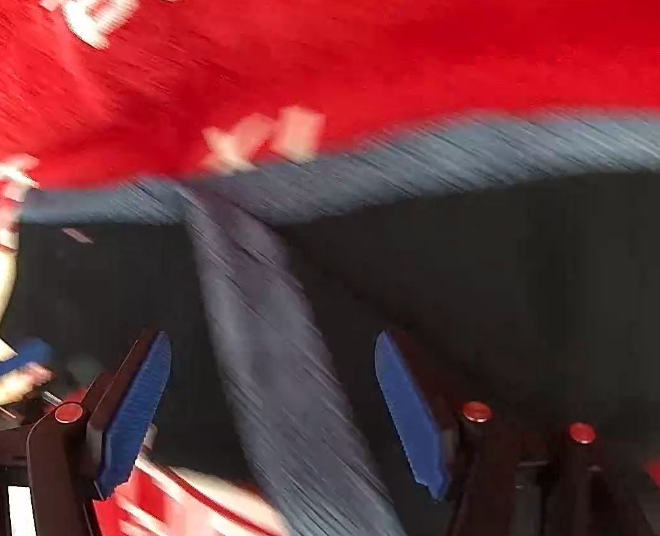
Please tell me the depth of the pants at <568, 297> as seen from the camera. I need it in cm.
14.6
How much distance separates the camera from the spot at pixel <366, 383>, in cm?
18.1
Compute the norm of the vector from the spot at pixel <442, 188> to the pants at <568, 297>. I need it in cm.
7.8
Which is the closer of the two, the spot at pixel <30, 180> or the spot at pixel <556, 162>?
spot at pixel <556, 162>
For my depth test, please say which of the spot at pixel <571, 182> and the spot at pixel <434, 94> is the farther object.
spot at pixel <434, 94>
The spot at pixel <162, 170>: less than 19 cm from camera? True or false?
false
